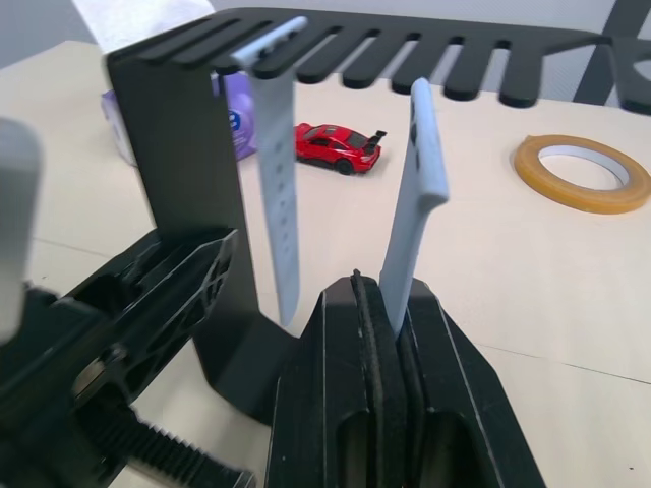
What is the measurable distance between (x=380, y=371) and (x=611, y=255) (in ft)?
1.008

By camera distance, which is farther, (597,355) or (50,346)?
(597,355)

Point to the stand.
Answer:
(192,172)

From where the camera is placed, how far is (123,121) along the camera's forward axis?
100 mm

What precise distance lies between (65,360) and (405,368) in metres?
0.069

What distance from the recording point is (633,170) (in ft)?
1.177

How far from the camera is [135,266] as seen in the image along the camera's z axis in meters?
0.110

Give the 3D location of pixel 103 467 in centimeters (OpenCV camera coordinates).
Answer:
(-5.2, 5.3, 9.1)

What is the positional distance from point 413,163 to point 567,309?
0.244m

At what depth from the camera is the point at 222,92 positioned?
123 millimetres

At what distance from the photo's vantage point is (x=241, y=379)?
198 mm

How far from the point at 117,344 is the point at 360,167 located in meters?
0.283

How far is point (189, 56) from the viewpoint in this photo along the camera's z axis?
0.292ft

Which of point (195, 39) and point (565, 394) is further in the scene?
point (565, 394)

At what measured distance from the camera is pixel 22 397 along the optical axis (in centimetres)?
7.6

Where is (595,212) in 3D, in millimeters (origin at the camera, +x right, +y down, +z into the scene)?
(226, -23, 327)

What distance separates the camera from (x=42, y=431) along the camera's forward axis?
7.9 centimetres

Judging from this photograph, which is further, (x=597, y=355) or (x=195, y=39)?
(x=597, y=355)
